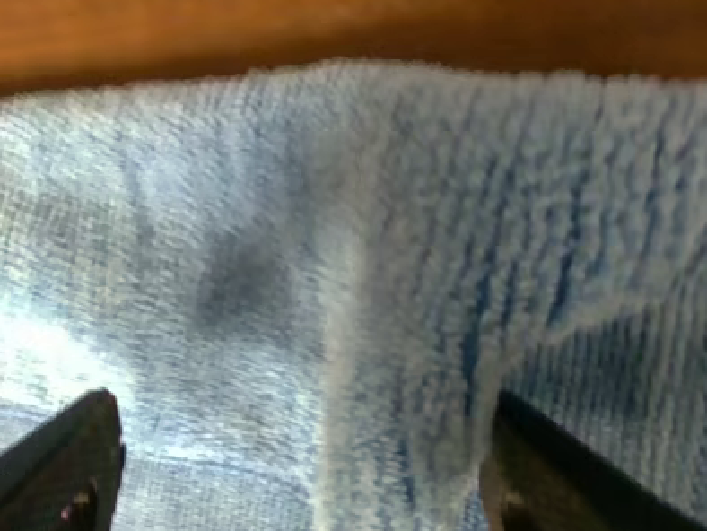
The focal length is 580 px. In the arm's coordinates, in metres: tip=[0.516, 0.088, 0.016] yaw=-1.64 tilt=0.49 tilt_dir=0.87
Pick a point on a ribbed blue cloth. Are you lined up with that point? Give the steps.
Ribbed blue cloth: at (307, 250)
Where the gripper would land: (317, 405)
Gap right in the image ≈ -0.003 m
Gap up in the image ≈ 0.028 m
Image right, in the arm's axes = (cos(yaw), sin(yaw)) = (cos(-1.64), sin(-1.64)) = (-0.069, -0.998)
Image up, in the arm's axes = (-sin(yaw), cos(yaw)) = (0.998, -0.069)
Move = gap right * image right + gap up * image up = -0.003 * (-0.069, -0.998) + 0.028 * (0.998, -0.069) = (0.028, 0.001) m
New position = tip + move = (0.516, 0.088) + (0.028, 0.001) = (0.544, 0.089) m
Length of the move = sqrt(0.028^2 + 0.001^2) = 0.028 m
Lined up (within 0.02 m)? 0.028 >= 0.02, so no
